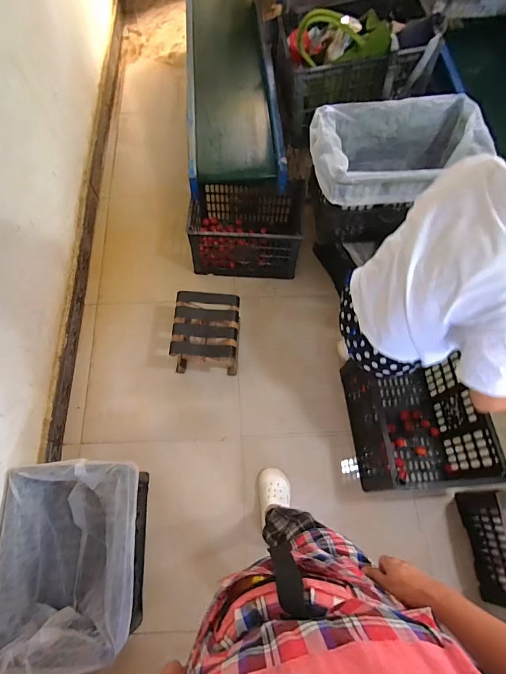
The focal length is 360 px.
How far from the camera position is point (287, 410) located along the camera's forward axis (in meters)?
1.294

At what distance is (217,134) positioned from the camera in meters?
1.395

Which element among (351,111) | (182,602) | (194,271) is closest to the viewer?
(182,602)

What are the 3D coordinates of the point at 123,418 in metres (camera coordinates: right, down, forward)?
(-0.469, 0.298, 1.232)

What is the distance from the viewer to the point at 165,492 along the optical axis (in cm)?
119.4

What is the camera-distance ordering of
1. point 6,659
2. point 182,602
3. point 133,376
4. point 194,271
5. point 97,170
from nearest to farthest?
point 6,659 → point 182,602 → point 133,376 → point 194,271 → point 97,170

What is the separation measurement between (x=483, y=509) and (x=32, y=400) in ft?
4.681

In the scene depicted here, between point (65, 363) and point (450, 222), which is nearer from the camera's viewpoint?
point (450, 222)

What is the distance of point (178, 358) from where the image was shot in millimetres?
1323

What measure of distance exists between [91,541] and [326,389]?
93.4 centimetres

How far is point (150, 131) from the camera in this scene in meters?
2.046

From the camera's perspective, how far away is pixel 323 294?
1503 millimetres

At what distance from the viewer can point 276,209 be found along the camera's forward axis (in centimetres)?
150.2

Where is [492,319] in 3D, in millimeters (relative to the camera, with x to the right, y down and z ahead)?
(450, -28, 712)

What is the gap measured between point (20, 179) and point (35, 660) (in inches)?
51.13

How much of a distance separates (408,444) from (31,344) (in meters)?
1.283

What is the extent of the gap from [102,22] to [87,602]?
94.51 inches

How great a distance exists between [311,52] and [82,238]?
1054 millimetres

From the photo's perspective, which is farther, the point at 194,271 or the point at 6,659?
the point at 194,271

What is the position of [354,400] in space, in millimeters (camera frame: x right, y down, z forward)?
(357, 233, 1281)

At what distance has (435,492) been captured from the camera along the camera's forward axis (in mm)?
1176

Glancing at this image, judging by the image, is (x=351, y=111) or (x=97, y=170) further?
(x=97, y=170)

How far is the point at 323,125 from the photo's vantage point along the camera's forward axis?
1120 mm
